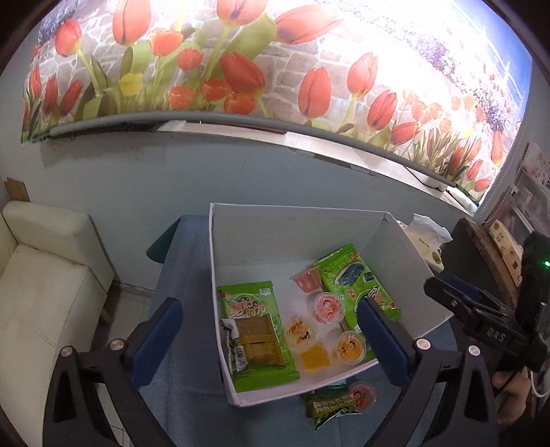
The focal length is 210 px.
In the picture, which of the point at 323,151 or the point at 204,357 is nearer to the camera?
the point at 204,357

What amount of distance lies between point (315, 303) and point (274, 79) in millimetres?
356

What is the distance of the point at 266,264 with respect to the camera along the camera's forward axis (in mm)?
332

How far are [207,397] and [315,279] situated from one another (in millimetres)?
226

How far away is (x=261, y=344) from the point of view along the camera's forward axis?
0.230 m

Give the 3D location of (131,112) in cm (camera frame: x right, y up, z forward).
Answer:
(-25.5, 22.8, 27.0)

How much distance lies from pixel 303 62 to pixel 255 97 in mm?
104

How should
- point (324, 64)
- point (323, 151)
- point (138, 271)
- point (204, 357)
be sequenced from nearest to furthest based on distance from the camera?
point (204, 357)
point (324, 64)
point (323, 151)
point (138, 271)

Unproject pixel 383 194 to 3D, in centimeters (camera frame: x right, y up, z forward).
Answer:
(28.1, 10.9, 47.2)

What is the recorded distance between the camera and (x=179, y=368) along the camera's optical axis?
199 mm

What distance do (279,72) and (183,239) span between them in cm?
33.0

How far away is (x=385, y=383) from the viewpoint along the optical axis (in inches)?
8.86

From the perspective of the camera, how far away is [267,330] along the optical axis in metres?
0.243

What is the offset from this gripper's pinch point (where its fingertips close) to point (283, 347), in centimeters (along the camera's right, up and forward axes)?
(1.5, -10.1, 10.6)

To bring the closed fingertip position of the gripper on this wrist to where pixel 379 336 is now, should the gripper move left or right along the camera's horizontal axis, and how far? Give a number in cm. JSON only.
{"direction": "right", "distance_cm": 4.9}

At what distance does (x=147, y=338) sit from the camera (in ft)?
0.223

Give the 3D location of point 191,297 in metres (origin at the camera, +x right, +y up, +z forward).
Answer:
(-0.111, -0.084, 0.272)

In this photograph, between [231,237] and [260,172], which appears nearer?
[231,237]

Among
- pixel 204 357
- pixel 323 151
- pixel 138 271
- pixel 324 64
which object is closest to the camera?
pixel 204 357

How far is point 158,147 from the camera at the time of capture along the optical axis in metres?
0.375

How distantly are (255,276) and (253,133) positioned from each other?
0.290 meters

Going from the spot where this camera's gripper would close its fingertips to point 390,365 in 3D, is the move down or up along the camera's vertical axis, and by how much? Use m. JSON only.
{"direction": "down", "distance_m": 0.019}

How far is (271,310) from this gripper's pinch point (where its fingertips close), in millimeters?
149

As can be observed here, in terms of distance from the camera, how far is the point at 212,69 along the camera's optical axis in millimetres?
254

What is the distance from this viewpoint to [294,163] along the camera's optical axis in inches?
16.61

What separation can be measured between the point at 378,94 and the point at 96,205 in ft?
2.473
